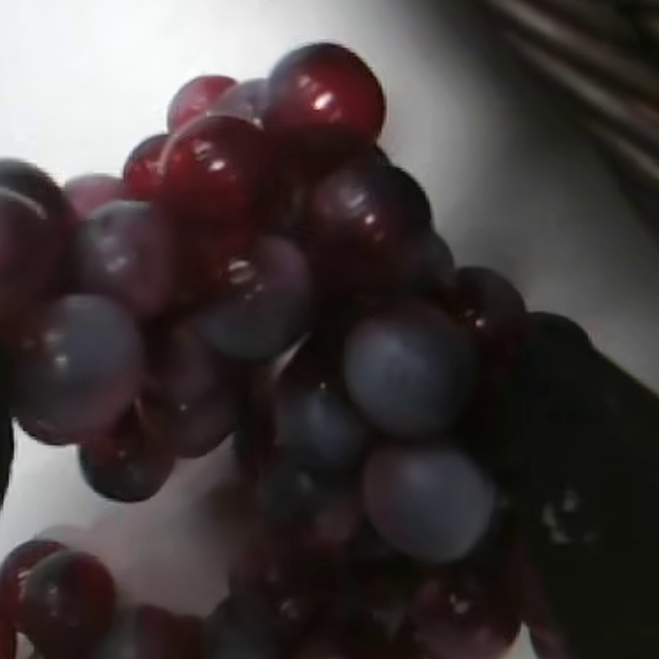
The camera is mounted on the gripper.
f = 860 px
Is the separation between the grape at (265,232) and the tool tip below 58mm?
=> yes
